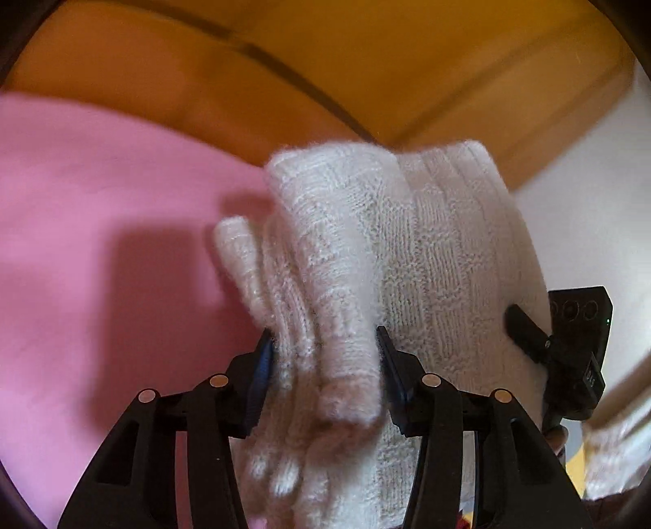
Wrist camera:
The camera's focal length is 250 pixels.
Seen from the camera, the point at (209, 299) lies at a depth of 177mm.
The point at (410, 411) lies at roughly 66mm from the camera.
The point at (406, 401) has a depth from the camera of 71mm.
The point at (132, 132) is at a depth of 189mm.
Given the point at (350, 436) and the point at (482, 100), the farther one from the lens is the point at (482, 100).
